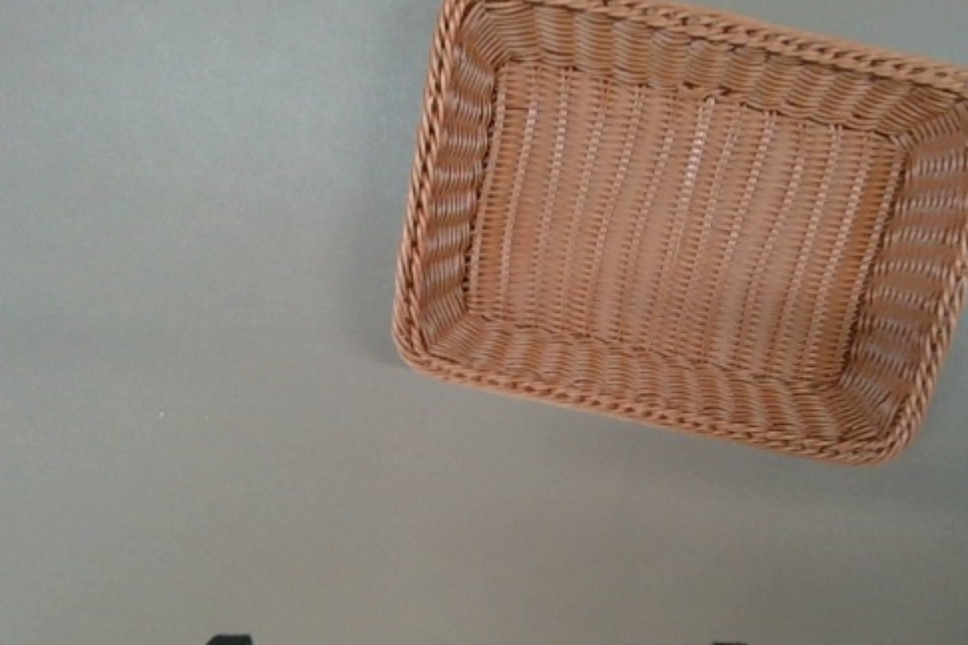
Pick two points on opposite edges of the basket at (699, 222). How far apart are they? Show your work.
Actual span ≈ 24.6 cm
Opposite edges: (649, 422), (738, 16)
Span in pixels = √((738 - 649)² + (422 - 16)²) = 416 px
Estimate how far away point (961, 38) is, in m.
0.495
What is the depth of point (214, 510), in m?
0.588
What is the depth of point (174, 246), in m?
0.540
